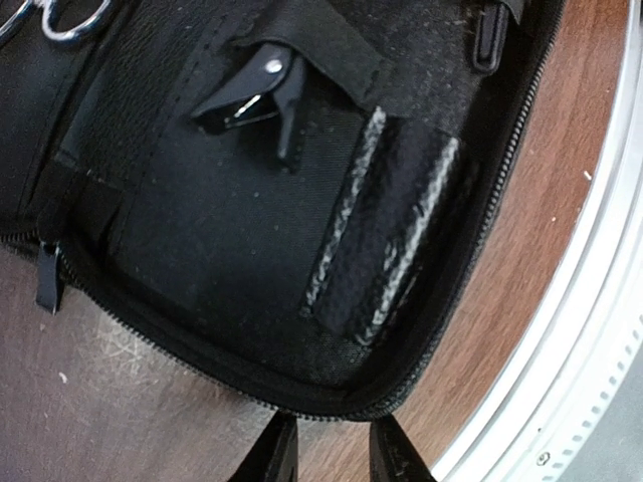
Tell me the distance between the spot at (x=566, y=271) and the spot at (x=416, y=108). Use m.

0.108 m

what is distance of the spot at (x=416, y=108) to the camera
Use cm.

8.1 cm

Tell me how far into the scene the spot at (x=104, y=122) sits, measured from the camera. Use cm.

7.5 cm

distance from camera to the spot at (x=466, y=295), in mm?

116 mm

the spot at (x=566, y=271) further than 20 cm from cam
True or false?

False

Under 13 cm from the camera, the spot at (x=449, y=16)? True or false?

True

